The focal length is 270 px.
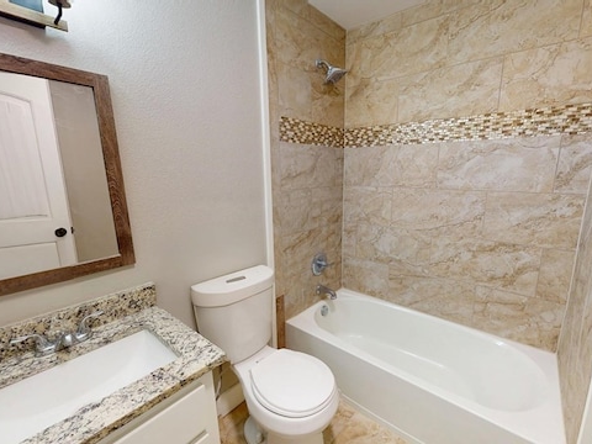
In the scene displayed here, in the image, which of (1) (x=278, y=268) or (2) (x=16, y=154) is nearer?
(2) (x=16, y=154)

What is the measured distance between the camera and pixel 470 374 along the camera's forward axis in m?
1.62

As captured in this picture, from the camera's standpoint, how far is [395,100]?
5.78ft

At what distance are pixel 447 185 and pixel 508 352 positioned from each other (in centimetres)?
104

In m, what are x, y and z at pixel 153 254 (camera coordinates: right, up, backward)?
(-0.60, -0.14, -1.25)

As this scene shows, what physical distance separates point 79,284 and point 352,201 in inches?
64.4

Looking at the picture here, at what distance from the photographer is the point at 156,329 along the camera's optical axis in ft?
3.55

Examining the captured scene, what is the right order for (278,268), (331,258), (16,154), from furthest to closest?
(331,258) → (278,268) → (16,154)

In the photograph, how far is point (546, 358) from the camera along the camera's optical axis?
1.38m

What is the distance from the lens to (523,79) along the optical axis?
1.30 metres

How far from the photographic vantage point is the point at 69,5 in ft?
2.86

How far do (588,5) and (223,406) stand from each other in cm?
271

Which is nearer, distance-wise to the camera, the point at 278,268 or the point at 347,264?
the point at 278,268

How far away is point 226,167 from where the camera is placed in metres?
1.43

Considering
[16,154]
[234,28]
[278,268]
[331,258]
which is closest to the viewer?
[16,154]

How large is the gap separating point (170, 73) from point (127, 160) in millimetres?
414

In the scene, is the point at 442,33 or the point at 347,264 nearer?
the point at 442,33

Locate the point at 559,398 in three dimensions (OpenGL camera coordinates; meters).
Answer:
(1.22, -0.82, -1.15)

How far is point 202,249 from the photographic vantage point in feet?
4.62

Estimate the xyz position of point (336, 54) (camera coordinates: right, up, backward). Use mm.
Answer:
(293, 1145, -1860)

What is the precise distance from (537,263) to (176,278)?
1879mm

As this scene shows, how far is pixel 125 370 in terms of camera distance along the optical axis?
1046mm

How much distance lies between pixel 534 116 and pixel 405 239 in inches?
38.6
